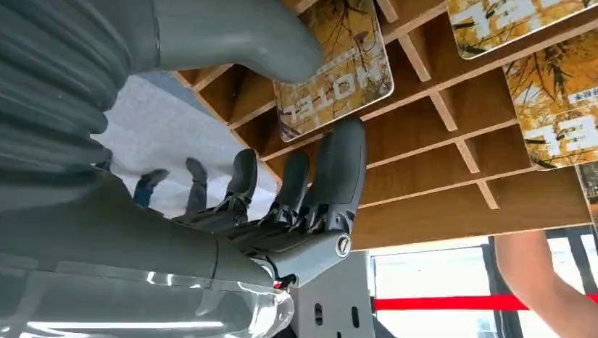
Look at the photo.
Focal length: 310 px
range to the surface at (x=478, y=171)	134mm
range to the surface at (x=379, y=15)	108mm
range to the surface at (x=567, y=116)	99mm
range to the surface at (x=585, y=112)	96mm
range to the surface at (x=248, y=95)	155mm
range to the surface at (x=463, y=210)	158mm
